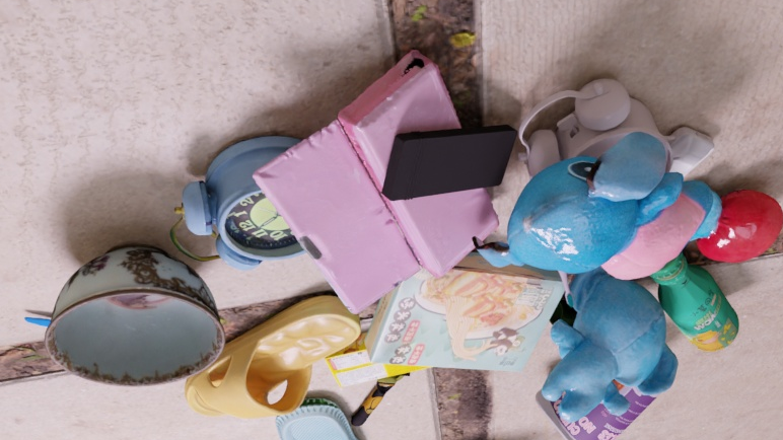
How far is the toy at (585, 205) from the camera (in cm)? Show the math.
Edges: (492, 265), (665, 147)
Physical size ≈ 18.9 cm
Size in the image = sqrt((665 - 492)^2 + (265 - 147)^2) = 209 px
Focal length ≈ 930 px
Distance from the camera = focal length * physical size / size in the image = 930 * 18.9 / 209 = 84.1 cm
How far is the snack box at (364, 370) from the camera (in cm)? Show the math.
Edges: (338, 384), (425, 366)
Physical size ≈ 10.7 cm
Size in the image = sqrt((425 - 338)^2 + (384 - 366)^2) = 89 px
Distance from the camera = focal length * physical size / size in the image = 930 * 10.7 / 89 = 111.8 cm
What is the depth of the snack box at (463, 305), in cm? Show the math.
Edges: (376, 306), (552, 316)
Physical size ≈ 19.5 cm
Size in the image = sqrt((552 - 376)^2 + (316 - 306)^2) = 176 px
Distance from the camera = focal length * physical size / size in the image = 930 * 19.5 / 176 = 103.0 cm
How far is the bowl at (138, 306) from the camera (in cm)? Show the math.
Edges: (26, 320), (220, 320)
Physical size ≈ 18.6 cm
Size in the image = 220 - 26 = 194 px
Distance from the camera = focal length * physical size / size in the image = 930 * 18.6 / 194 = 89.2 cm
